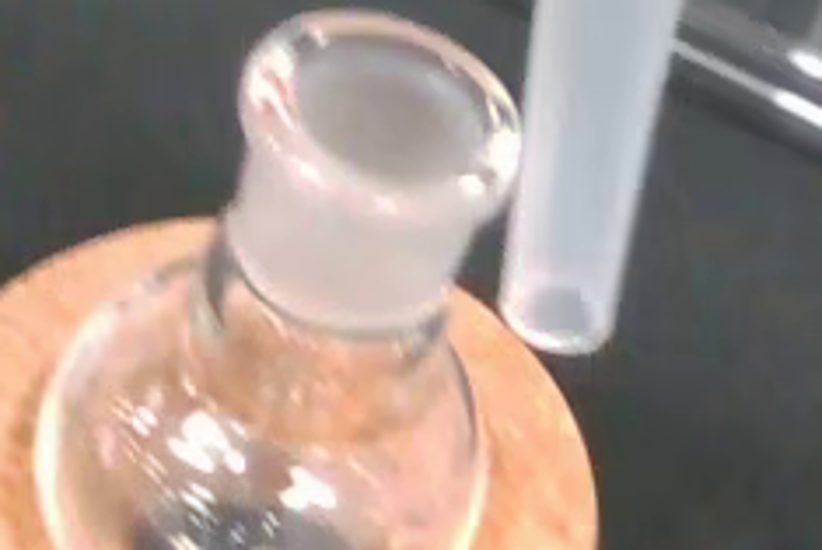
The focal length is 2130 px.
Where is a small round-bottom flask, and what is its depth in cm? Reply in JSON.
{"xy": [260, 432], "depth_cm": 22.2}
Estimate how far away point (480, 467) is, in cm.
24.4
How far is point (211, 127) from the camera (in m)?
0.308
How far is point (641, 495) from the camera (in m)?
0.294
